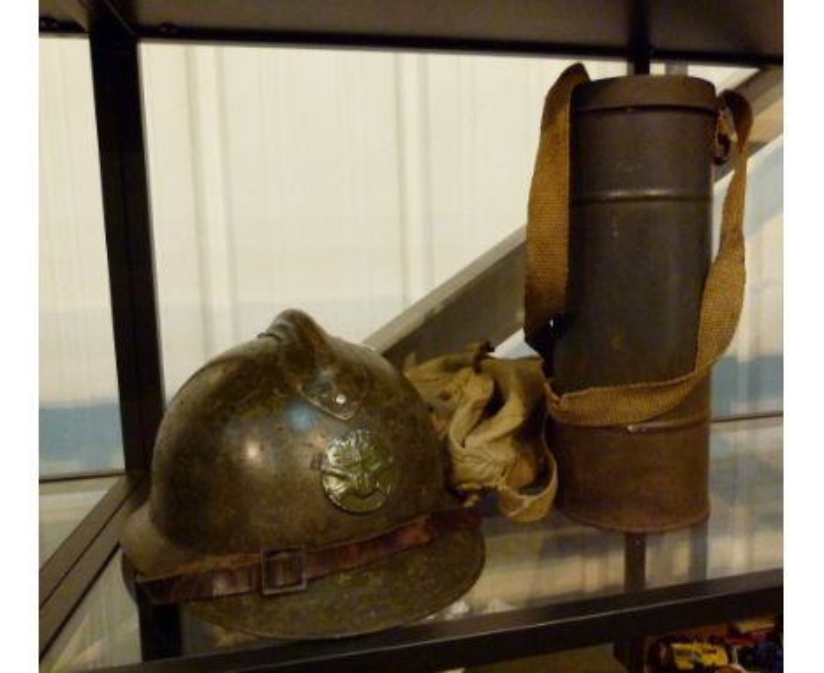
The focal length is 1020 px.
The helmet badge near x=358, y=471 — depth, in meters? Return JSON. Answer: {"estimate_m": 0.657}
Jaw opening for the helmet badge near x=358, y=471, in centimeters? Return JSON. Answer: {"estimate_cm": 5.4}
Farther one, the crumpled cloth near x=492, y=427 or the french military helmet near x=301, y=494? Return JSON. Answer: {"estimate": "crumpled cloth"}
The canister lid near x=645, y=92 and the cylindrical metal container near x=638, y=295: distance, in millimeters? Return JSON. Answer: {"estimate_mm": 135}
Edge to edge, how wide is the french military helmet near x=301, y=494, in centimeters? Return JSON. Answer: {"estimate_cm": 21.9}
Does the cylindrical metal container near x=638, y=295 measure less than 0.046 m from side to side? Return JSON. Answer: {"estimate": false}
